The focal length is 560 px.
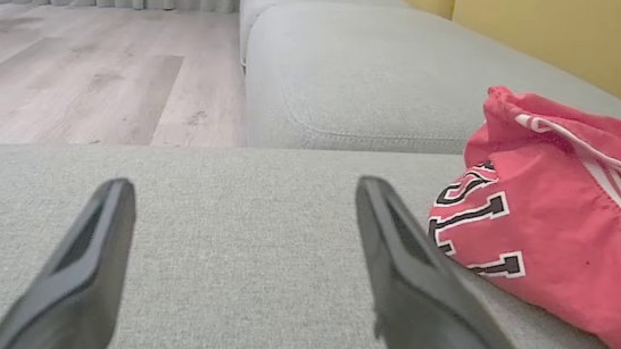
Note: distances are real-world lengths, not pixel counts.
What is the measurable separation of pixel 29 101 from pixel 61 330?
185.5 cm

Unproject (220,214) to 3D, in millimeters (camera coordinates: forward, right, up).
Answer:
(375, -62, -27)

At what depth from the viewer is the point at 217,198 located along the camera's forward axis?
0.399 meters

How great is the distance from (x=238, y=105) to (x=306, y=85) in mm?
1064

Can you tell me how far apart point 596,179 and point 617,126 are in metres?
0.061

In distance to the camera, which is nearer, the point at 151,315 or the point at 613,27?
the point at 151,315

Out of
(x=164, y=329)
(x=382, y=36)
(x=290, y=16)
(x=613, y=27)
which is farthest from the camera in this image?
(x=290, y=16)

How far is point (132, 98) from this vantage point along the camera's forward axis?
1800 mm

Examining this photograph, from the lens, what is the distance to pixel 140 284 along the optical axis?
29.8 centimetres

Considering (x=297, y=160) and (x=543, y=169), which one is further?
(x=297, y=160)

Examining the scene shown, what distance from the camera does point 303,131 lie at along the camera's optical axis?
710mm

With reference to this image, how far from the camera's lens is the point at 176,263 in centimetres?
32.1

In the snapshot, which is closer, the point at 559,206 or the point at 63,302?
the point at 63,302

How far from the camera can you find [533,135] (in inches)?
13.16

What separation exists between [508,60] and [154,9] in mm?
2996

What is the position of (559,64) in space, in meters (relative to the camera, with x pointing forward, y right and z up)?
(1.152, 0.490, 0.221)

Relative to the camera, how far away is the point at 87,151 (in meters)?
0.485

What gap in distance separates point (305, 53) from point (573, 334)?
0.765 m

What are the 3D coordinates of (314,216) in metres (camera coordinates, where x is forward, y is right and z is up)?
(0.381, 0.002, -0.028)

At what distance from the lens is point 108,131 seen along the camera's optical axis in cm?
151.9

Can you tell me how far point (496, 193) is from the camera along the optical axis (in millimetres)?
318

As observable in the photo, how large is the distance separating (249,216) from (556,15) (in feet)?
3.370

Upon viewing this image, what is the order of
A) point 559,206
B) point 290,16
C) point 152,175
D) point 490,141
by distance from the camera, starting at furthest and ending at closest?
point 290,16, point 152,175, point 490,141, point 559,206
